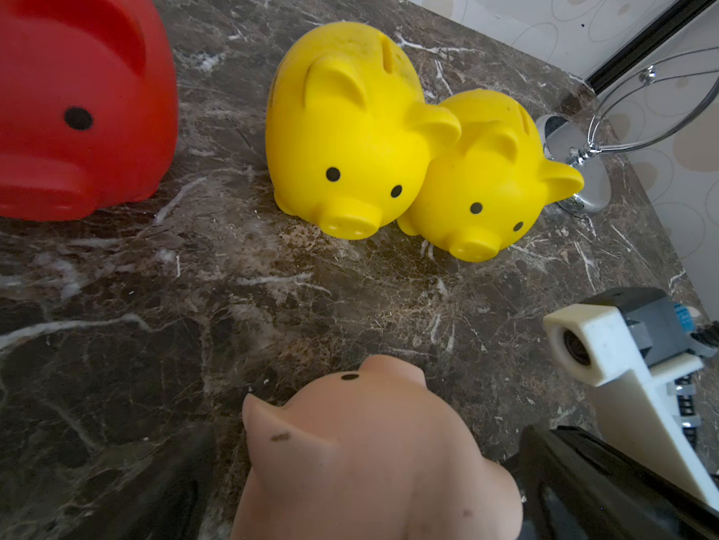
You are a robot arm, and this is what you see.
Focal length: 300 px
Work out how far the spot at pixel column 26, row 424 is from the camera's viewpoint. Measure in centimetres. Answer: The depth is 13.4 centimetres.
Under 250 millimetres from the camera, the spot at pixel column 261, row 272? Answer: yep
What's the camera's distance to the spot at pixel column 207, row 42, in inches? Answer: The spot at pixel column 207, row 42 sits about 9.5 inches away.
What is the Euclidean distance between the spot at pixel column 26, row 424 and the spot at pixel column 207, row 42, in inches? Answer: roughly 10.0 inches
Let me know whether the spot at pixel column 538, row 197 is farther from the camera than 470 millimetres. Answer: nope
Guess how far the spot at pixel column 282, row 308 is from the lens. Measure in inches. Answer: Depth: 7.7 inches.
